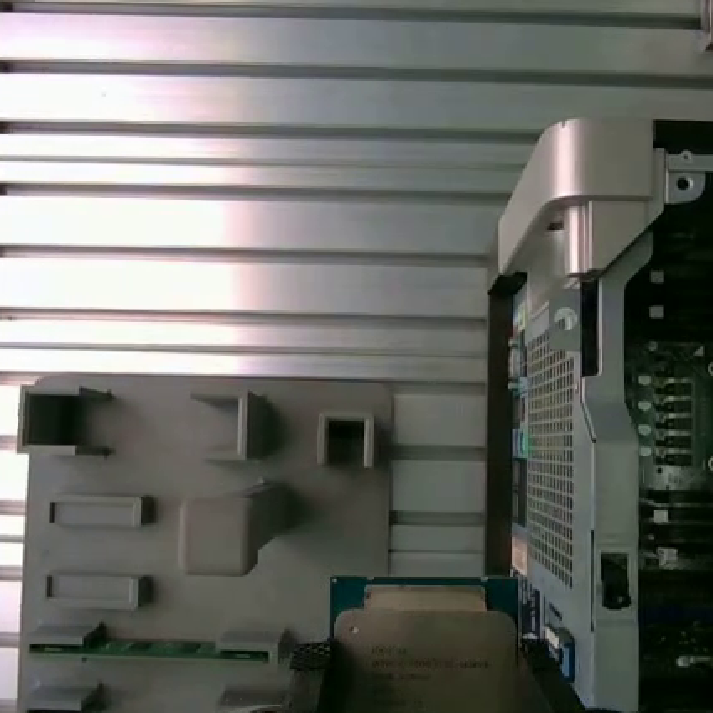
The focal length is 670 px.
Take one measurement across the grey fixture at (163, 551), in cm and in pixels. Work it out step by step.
Real size ~ 21.8 cm
Edge pixels: (26, 549), (388, 555)
Size in the image = sqrt((388 - 26)**2 + (555 - 549)**2) = 362 px
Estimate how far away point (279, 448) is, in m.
0.402
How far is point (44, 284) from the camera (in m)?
0.414
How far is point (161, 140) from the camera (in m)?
0.419
